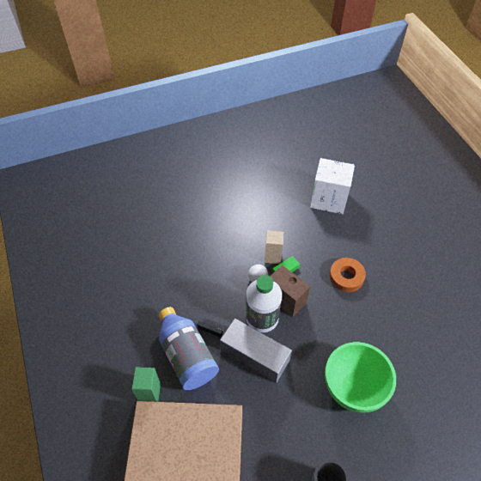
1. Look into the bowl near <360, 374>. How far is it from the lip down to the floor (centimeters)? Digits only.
5.7
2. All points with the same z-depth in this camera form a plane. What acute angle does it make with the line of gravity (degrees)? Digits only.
55
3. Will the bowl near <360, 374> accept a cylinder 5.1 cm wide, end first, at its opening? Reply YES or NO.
YES
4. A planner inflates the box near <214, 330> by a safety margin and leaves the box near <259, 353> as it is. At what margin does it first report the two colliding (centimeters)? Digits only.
1.3
